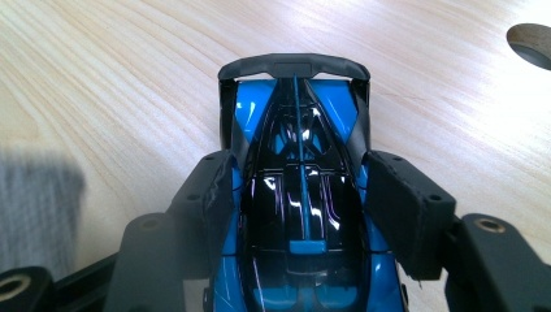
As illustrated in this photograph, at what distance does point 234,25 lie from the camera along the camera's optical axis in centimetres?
19.3

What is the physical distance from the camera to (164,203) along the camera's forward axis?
128 mm

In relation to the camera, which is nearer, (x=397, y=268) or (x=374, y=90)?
(x=397, y=268)

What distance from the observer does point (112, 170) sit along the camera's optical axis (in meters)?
0.135

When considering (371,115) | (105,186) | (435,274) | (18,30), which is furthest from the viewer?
(18,30)

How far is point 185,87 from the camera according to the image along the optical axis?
16.3cm

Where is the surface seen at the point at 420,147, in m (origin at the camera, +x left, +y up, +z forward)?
(-0.076, 0.004, 0.148)

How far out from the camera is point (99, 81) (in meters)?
0.163

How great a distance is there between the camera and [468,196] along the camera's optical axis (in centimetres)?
13.5

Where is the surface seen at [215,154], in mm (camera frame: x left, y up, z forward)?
(19, 1, 92)

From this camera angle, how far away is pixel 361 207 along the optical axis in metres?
0.087

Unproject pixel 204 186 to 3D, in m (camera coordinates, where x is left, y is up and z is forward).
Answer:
(0.018, -0.008, 0.072)

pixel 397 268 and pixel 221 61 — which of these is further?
pixel 221 61

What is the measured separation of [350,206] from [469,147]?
0.105 metres

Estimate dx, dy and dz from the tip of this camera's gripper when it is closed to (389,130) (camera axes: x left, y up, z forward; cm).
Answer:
(-5.3, 2.0, 4.0)

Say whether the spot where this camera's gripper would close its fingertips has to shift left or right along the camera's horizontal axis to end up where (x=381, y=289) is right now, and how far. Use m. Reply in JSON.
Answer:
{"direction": "right", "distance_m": 0.021}

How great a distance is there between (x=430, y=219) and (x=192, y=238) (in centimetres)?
5.6

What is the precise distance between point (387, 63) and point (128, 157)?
161mm

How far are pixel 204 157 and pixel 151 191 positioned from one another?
56 mm

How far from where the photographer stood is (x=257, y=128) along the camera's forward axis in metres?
0.099

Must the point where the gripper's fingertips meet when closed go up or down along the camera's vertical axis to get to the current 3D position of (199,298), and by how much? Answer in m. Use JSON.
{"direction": "down", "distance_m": 0.041}

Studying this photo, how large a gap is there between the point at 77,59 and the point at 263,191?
162 millimetres

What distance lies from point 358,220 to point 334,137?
0.092ft

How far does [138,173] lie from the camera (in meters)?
0.135

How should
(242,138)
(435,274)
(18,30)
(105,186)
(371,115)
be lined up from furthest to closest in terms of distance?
(18,30), (371,115), (105,186), (242,138), (435,274)

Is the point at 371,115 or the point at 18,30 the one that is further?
the point at 18,30

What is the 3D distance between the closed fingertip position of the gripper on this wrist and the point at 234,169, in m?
0.029
